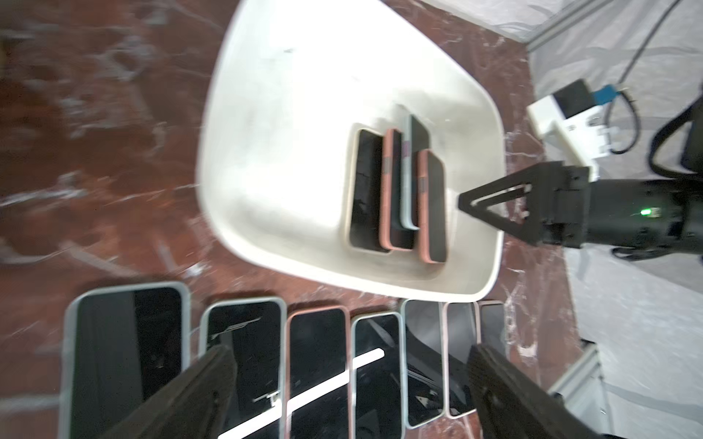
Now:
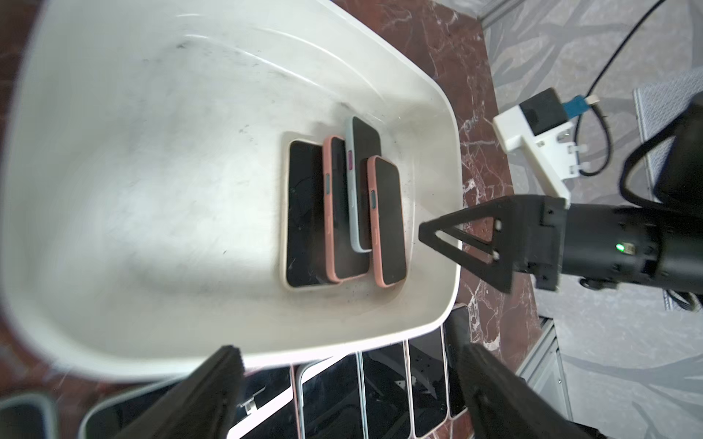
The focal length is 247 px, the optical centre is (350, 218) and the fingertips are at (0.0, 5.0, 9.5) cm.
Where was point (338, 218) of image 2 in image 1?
[392, 196]
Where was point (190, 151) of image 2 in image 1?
[287, 127]
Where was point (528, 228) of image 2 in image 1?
[555, 192]
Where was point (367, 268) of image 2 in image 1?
[413, 245]
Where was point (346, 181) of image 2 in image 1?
[401, 167]
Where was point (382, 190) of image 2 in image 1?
[431, 178]
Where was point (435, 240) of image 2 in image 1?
[471, 208]
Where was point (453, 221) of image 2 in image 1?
[488, 191]
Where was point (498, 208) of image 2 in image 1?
[527, 174]
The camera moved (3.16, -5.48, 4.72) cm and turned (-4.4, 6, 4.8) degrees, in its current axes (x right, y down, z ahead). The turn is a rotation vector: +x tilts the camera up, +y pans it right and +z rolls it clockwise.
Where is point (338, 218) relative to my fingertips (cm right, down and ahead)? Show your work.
Match in image 1: (392, 196)
Lens distortion: small
Corrected for the turn = (392, 196) rotated by (4.4, -6, -4.8) degrees = (363, 175)
Shift in y = 175 - 218 = -43 px
Pixels from centre = 175 - 218 = -43 px
Depth = (focal length * move down - pixels from centre * move ahead) / shift = (247 * (-5.48) - (-43) * 4.72) / (-43) = (-1353.56 - (-202.96)) / (-43) = -1150.6 / (-43) = 26.8 cm
Right of the camera = (x - centre x) * depth / focal length = (338 - 350) * 26.8 / 247 = -1.3 cm
Down from the camera = (y - centre y) * depth / focal length = (218 - 218) * 26.8 / 247 = 0.0 cm
From the fingertips = (right, down, depth) - fingertips = (-1.3, 0.0, 26.8) - (0.0, 5.0, 9.5) = (-1.3, -5.0, 17.3) cm
Would the fingertips close on that exact spot? no
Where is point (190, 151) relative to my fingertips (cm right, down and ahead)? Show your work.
Match in image 1: (287, 127)
Lens distortion: small
Corrected for the turn = (287, 127) rotated by (4.4, -6, -4.8) degrees = (247, 108)
Shift in x = 247 - 190 = 57 px
Pixels from centre = 247 - 350 = -103 px
Depth = (focal length * move right - pixels from centre * move ahead) / shift = (247 * 3.16 - (-103) * 4.72) / 57 = (780.52 - (-486.16)) / 57 = 1266.68 / 57 = 22.2 cm
Right of the camera ~ -14.3 cm
Down from the camera ~ -5.7 cm
From the fingertips = (right, down, depth) - fingertips = (-14.3, -5.7, 22.2) - (0.0, 5.0, 9.5) = (-14.3, -10.7, 12.7) cm
Would the fingertips close on that exact spot? no
